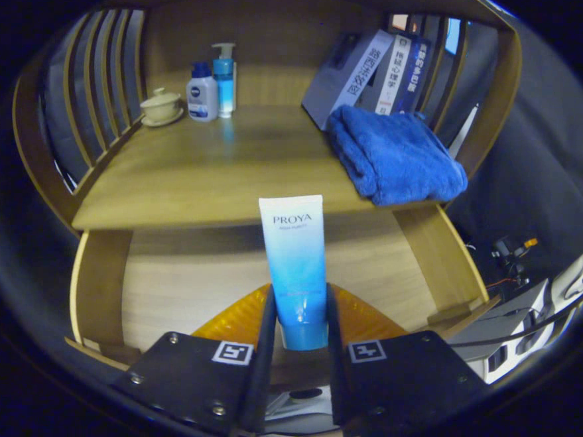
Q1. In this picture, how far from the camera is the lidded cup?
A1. Approximately 287 millimeters.

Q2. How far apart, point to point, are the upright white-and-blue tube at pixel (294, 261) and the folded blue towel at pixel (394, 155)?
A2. Just about 183 millimeters.

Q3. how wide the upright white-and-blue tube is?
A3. 33 millimeters

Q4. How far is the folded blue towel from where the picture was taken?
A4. Roughly 224 millimeters from the viewpoint.

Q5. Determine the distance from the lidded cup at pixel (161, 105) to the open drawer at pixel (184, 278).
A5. roughly 339 millimeters

